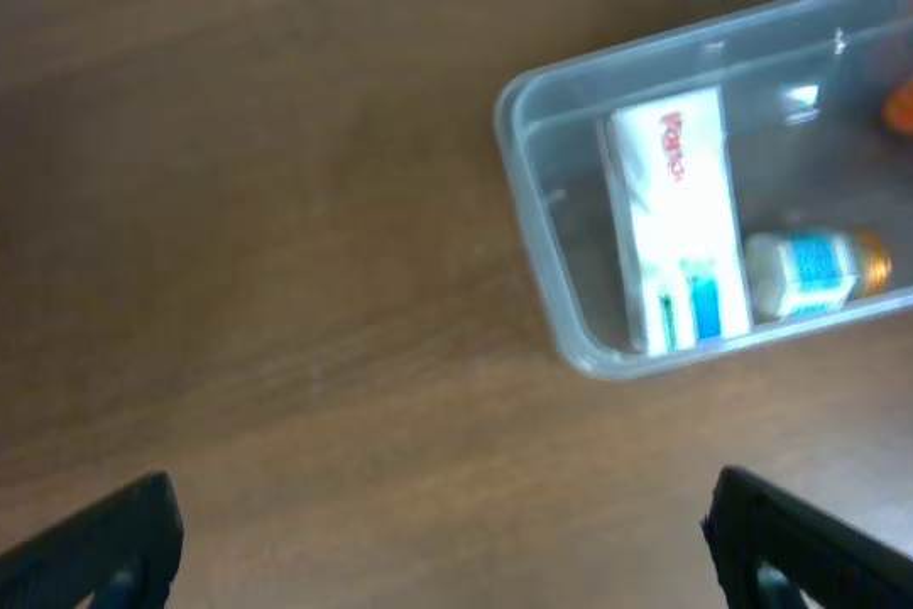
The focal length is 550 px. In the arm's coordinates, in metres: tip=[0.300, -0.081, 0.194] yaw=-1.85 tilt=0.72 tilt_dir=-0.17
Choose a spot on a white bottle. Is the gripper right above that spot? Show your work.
White bottle: pixel (814, 269)
Where the gripper would land: (483, 468)
Error right in the picture ≈ 0.159 m
Error up in the picture ≈ 0.094 m
Picture right, in the arm's axes = (cos(yaw), sin(yaw)) = (cos(-1.85), sin(-1.85)) = (-0.276, -0.961)
Picture up, in the arm's axes = (-sin(yaw), cos(yaw)) = (0.961, -0.276)
Move = error right × picture right + error up × picture up = 0.159 × (-0.276, -0.961) + 0.094 × (0.961, -0.276) = (0.046, -0.179) m
New position = tip + move = (0.300, -0.081) + (0.046, -0.179) = (0.346, -0.260) m
Length of the move = √(0.046² + (-0.179)²) = 0.185 m
Lined up (within 0.02 m)? 0.185 ≥ 0.02, so no
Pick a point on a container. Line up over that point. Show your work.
Container: pixel (807, 61)
Where the gripper would land: (483, 468)
Error right in the picture ≈ 0.161 m
Error up in the picture ≈ 0.192 m
Picture right, in the arm's axes = (cos(yaw), sin(yaw)) = (cos(-1.85), sin(-1.85)) = (-0.276, -0.961)
Picture up, in the arm's axes = (-sin(yaw), cos(yaw)) = (0.961, -0.276)
Move = error right × picture right + error up × picture up = 0.161 × (-0.276, -0.961) + 0.192 × (0.961, -0.276) = (0.140, -0.208) m
New position = tip + move = (0.300, -0.081) + (0.140, -0.208) = (0.440, -0.289) m
Length of the move = √(0.140² + (-0.208)²) = 0.251 m
Already lined up (within 0.02 m)? 0.251 ≥ 0.02, so no
